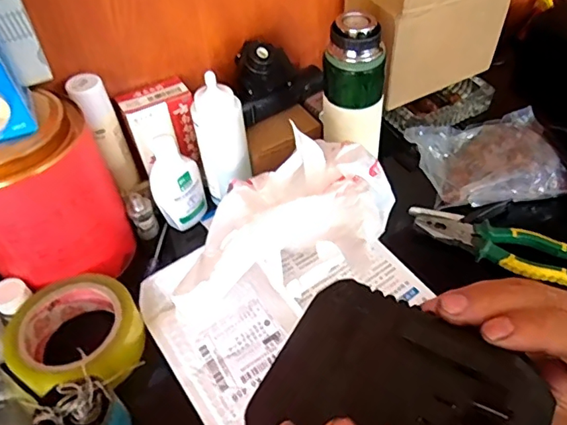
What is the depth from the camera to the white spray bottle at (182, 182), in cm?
54.5
